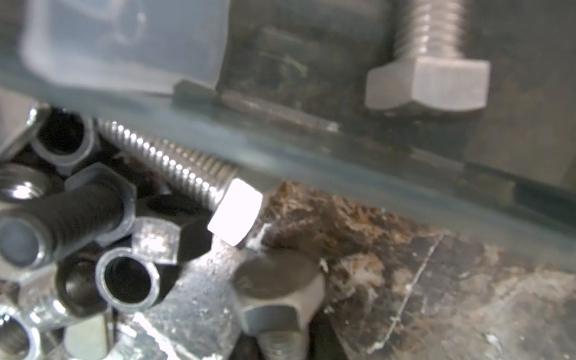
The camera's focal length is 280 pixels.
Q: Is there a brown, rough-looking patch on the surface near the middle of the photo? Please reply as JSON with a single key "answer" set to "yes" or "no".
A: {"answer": "yes"}
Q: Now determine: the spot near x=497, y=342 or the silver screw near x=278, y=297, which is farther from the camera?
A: The spot near x=497, y=342
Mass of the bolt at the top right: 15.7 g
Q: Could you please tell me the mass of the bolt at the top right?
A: 15.7 g
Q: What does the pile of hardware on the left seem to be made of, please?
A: Shiny metal, probably steel
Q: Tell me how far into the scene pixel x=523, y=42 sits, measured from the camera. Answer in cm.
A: Roughly 7.7 centimeters
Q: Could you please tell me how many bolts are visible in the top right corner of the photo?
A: There is one bolt in the top right corner.
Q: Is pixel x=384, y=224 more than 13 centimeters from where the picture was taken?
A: No
